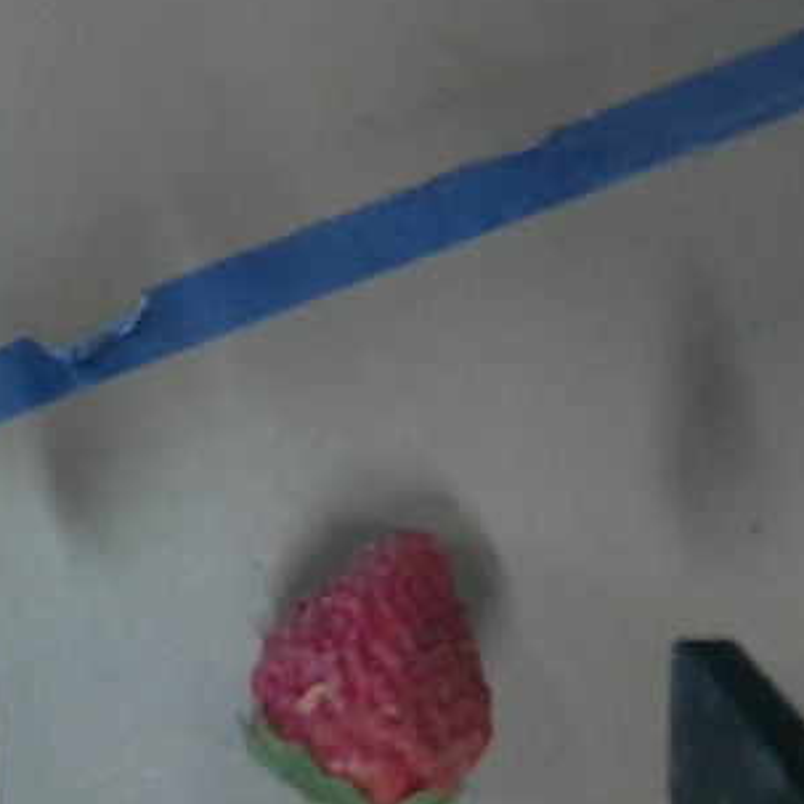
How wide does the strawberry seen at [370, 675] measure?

approx. 3.0 cm

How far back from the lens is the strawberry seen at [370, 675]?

approx. 15.4 cm

